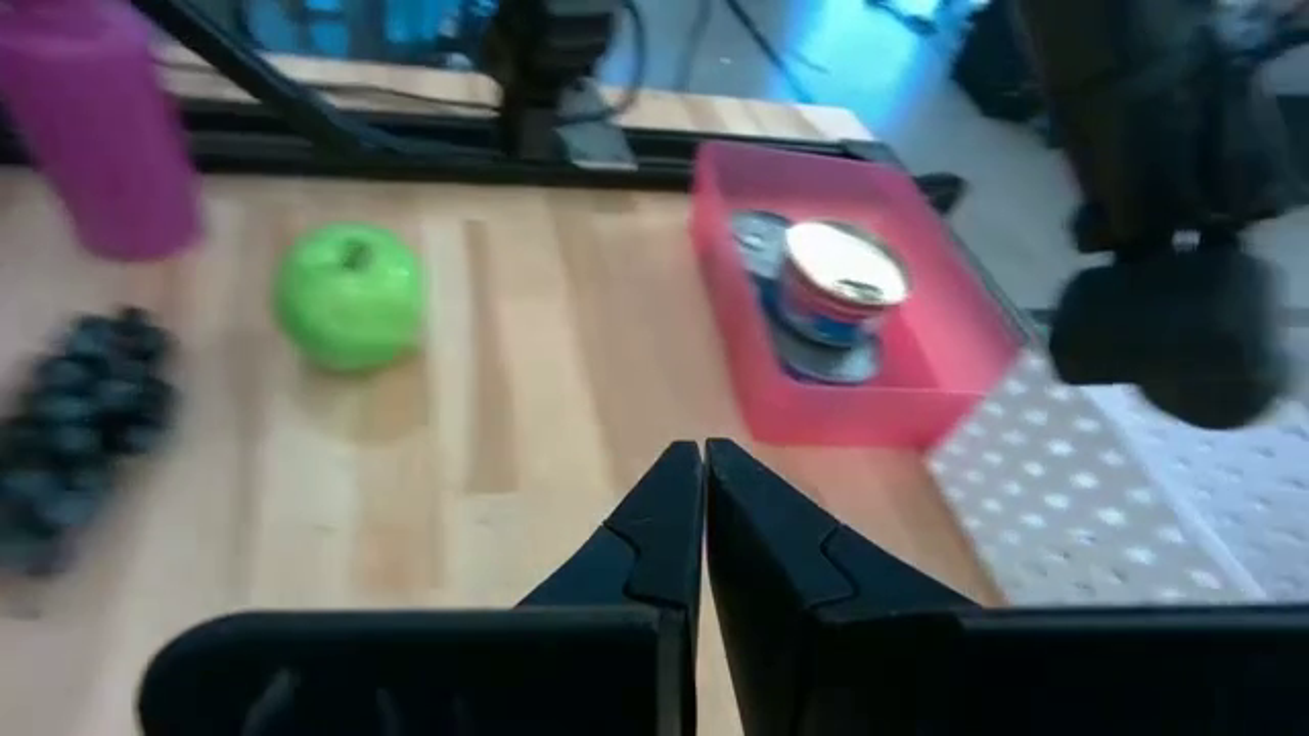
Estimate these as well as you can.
Input: Set down on a tray, which would leave more free space on it, the tin can at pixel (843, 279) or the pink tray at pixel (952, 344)?
Output: The tin can.
Input: Would a sleeve tailored to the green apple at pixel (348, 285) be too loose on the pink tray at pixel (952, 344)?
Output: No.
Input: For the pink tray at pixel (952, 344) to come late in a sideways sweep across the picture, which side should the sweep start on, left or right?
Output: Left.
Input: If this image were projected onto a thin translucent screen, which side of the tin can at pixel (843, 279) would the green apple at pixel (348, 285) seem to be on, left or right, to someone standing behind the screen?
Output: Right.
Input: Making a two-panel strip of the green apple at pixel (348, 285) and the tin can at pixel (843, 279) arranged as they are in the photo, which panel goes on the left, the green apple at pixel (348, 285) or the tin can at pixel (843, 279)?
Output: The green apple.
